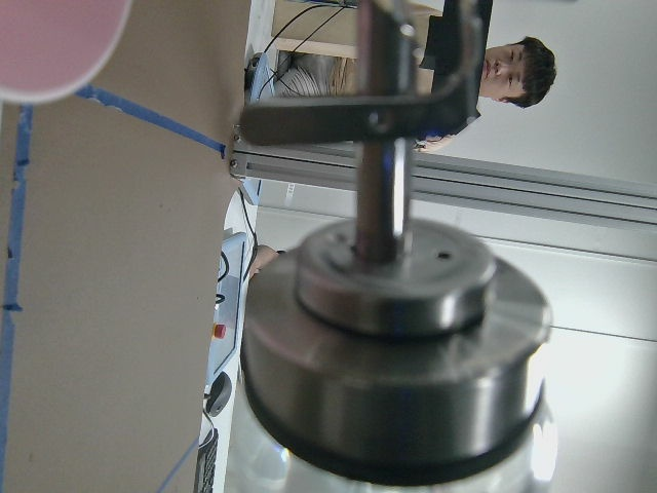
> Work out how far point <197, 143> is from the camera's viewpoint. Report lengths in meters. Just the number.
0.507
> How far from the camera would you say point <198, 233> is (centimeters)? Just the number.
55.0
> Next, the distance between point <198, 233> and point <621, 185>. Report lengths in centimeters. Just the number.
51.0
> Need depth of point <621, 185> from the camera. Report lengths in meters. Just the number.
0.575
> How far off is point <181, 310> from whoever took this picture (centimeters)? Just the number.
53.2
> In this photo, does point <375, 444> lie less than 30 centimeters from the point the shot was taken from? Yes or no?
Yes.
